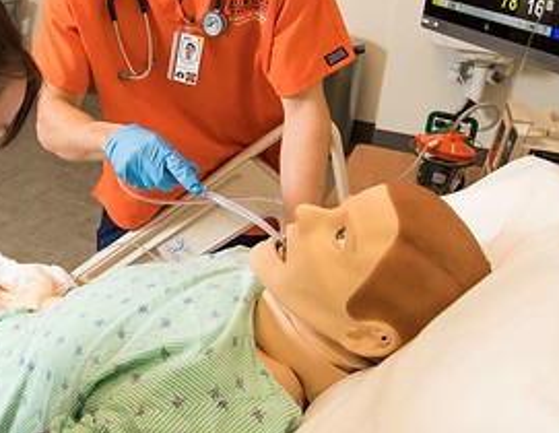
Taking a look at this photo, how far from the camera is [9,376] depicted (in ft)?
3.68

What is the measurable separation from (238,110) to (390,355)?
75 cm

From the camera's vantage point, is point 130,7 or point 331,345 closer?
point 331,345

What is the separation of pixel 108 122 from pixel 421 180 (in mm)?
929

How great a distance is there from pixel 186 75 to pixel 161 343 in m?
0.72

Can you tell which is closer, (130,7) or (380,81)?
(130,7)

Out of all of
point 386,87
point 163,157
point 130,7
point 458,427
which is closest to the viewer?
point 458,427

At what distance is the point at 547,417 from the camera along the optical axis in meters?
0.85

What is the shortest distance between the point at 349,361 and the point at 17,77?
2.25 ft

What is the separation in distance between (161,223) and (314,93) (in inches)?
18.2

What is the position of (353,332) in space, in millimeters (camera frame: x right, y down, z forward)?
(110, 181, 1174)

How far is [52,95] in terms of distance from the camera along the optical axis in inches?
62.9

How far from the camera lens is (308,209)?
1.22 m

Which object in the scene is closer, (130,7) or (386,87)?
(130,7)

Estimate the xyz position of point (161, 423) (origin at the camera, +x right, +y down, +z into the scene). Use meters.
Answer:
(-0.16, 0.28, 0.99)

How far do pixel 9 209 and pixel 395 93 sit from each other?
87.7 inches

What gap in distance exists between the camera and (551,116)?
1.95 m

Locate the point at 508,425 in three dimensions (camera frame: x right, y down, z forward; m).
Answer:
(0.25, 0.23, 0.86)

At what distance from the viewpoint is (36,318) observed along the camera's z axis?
50.0 inches

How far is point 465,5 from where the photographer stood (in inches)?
105

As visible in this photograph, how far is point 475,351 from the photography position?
3.23ft

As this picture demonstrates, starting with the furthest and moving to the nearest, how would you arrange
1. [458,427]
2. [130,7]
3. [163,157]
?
[130,7]
[163,157]
[458,427]

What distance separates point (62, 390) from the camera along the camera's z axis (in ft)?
3.48
